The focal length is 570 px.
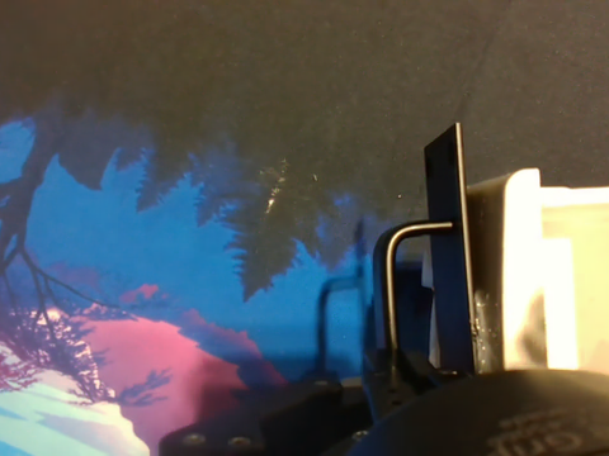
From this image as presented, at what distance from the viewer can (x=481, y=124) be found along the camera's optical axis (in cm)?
39.3

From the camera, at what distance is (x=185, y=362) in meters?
0.369

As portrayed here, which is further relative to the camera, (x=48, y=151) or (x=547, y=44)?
(x=547, y=44)

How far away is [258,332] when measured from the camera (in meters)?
0.375

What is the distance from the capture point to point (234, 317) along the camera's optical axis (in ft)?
1.227

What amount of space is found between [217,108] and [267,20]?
0.225 ft

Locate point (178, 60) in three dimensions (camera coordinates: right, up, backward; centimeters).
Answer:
(-8.4, 11.2, -38.1)

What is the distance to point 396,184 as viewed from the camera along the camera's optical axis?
1.271 ft

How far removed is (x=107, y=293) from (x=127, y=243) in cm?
3.4

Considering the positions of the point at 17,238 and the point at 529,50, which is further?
the point at 529,50

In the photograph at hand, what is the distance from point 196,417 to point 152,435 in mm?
29

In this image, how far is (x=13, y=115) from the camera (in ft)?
1.217

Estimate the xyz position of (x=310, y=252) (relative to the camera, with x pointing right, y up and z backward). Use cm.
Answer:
(0.4, -1.6, -38.1)

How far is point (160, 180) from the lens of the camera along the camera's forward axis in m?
0.375

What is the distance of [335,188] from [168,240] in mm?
116

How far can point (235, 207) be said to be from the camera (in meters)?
0.379

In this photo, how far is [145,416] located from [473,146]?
0.280 metres

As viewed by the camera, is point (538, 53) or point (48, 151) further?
point (538, 53)

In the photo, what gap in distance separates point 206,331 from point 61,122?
165 millimetres

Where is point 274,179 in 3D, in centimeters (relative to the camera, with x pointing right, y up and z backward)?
(-2.0, 3.3, -38.2)

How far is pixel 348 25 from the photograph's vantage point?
391mm
